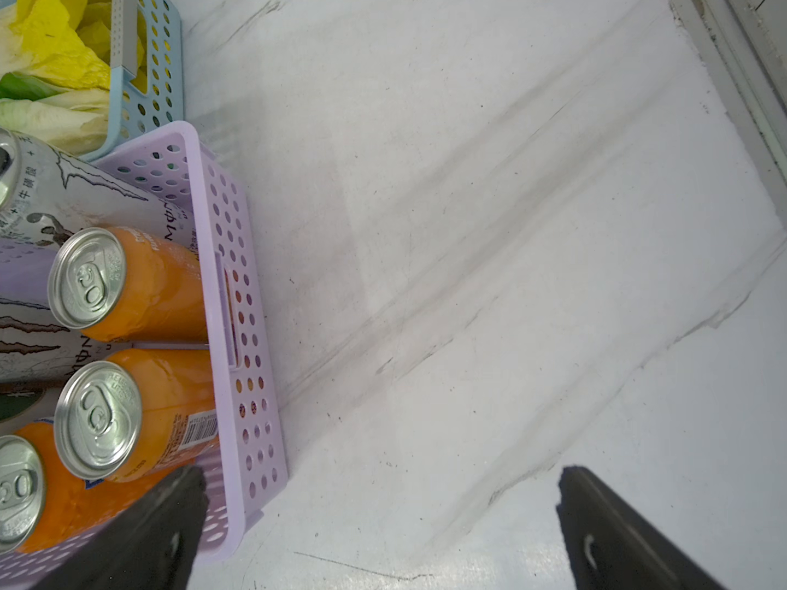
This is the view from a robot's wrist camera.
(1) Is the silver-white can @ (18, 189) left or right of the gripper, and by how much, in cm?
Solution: The left/right gap between the gripper fingers and the silver-white can @ (18, 189) measures 19.2 cm to the left.
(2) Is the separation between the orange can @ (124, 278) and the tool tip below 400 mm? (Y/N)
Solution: Y
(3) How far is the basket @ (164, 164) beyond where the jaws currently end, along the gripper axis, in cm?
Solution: In the pointing direction, the distance still to close between the jaws and the basket @ (164, 164) is 22.0 cm.
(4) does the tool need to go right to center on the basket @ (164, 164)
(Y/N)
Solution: N
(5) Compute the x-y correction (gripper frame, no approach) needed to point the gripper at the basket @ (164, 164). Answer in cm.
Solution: In gripper coordinates, pointing the fingers straight at the basket @ (164, 164) calls for a shift of 16.8 cm to the left and 3.5 cm up.
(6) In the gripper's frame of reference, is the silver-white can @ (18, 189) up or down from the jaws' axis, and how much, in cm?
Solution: For the arm to point straight at the silver-white can @ (18, 189), its up/down shift in the gripper's frame is 4.1 cm up.
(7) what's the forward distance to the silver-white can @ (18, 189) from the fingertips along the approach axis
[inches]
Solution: Moving straight along its axis, the tool tip reaches the level of the silver-white can @ (18, 189) after 5.0 in.
